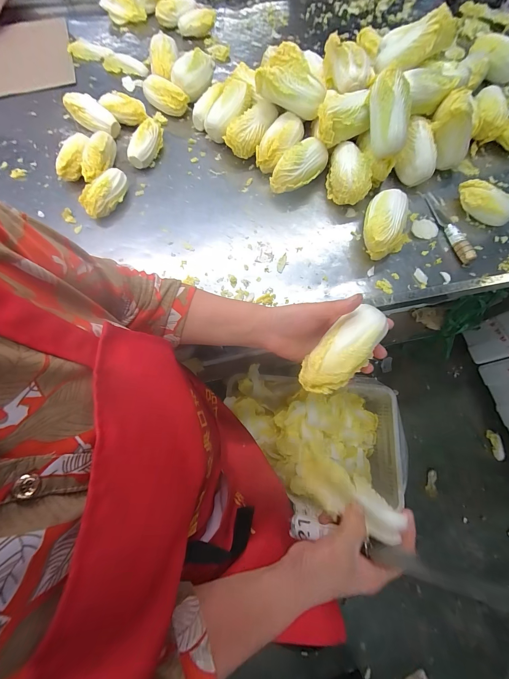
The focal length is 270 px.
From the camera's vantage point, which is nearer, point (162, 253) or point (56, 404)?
point (56, 404)

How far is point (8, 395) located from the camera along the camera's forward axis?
15.7cm

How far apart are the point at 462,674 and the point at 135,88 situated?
2.071 m

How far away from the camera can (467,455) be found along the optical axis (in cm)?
120.0

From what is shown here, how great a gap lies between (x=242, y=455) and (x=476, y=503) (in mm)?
1194

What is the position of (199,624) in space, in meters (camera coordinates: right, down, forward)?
(-0.050, 0.260, 0.246)

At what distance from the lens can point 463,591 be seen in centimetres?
101.5

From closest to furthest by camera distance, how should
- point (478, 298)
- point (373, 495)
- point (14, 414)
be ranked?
point (14, 414) < point (373, 495) < point (478, 298)

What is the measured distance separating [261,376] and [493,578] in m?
1.181

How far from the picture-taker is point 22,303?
166 mm

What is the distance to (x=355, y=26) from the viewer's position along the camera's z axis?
78.2 cm

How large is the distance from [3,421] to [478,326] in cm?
142.1

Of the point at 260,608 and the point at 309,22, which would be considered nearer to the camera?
the point at 260,608

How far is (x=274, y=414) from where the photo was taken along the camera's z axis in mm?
934

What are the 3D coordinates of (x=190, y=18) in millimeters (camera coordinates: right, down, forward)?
(-170, -855, 718)

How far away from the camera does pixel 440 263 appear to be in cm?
55.9

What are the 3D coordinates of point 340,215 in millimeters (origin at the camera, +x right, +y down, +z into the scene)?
(190, -273, 596)

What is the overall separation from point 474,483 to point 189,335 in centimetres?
146.5

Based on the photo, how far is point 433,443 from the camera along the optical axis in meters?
1.221

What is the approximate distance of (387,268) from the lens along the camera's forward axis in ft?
1.815

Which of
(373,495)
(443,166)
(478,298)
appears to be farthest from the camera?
(478,298)

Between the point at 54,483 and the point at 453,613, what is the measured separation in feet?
4.946

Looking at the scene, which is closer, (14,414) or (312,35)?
(14,414)
